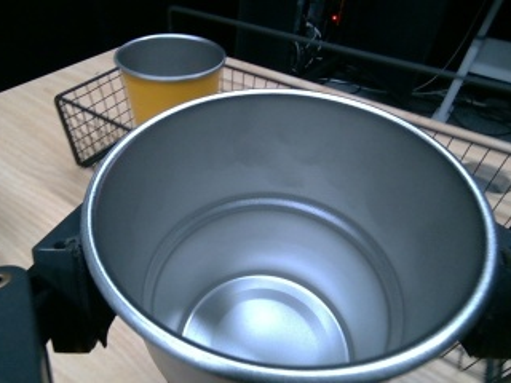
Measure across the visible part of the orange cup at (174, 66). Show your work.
Physical span ≈ 8.6 cm
Edges: (124, 87), (222, 48)
Span in pixels = √((222 - 124)² + (87 - 48)²) = 105 px
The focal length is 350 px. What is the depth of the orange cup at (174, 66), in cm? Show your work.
Depth = focal length × physical span / span in pixels = 350 × 8.6 / 105 = 28.7 cm
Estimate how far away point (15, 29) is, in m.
0.80
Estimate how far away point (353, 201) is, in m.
0.10
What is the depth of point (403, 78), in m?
1.53
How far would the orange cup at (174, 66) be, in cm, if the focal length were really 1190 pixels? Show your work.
Depth = focal length × physical span / span in pixels = 1190 × 8.6 / 105 = 97.5 cm
